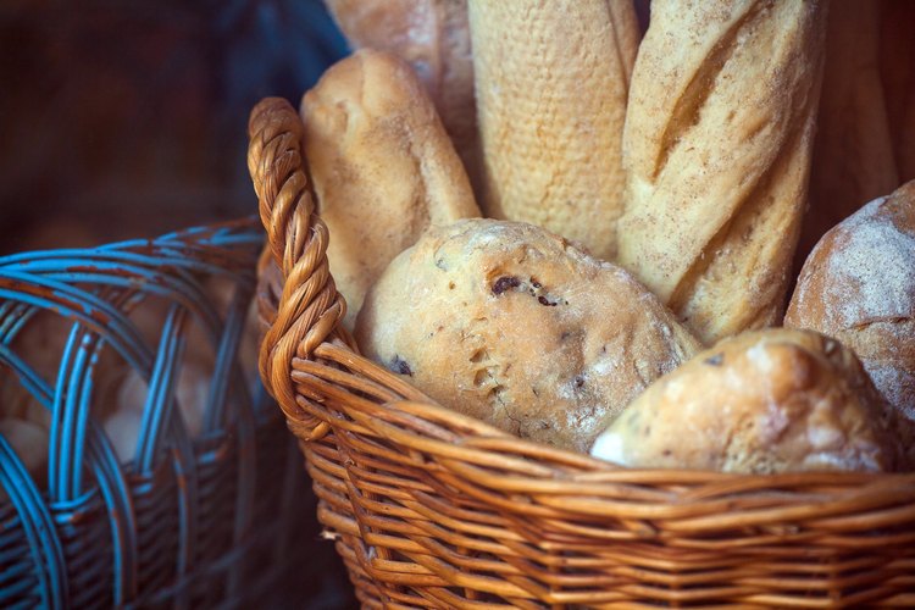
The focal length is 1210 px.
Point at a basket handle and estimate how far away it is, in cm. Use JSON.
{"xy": [292, 256], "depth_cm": 56.8}
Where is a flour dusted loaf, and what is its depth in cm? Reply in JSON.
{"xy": [520, 330], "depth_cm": 58.0}
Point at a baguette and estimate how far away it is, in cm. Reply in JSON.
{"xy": [377, 166], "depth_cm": 67.8}
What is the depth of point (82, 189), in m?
0.881
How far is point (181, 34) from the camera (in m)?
0.885
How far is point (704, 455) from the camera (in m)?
0.492
